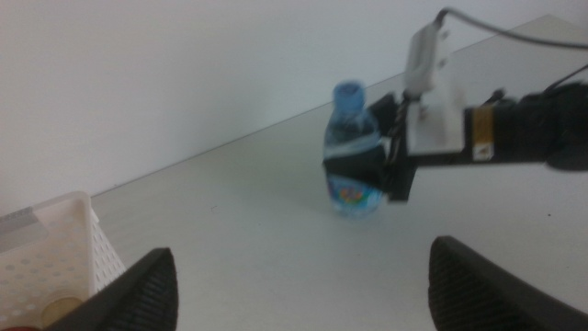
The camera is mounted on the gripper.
The side-to-side move that centers the gripper on the bottle at (352, 193) is 6.0 cm right.
The forward offset of the bottle at (352, 193) from the gripper's fingertips along the tool axis is 30.9 cm.
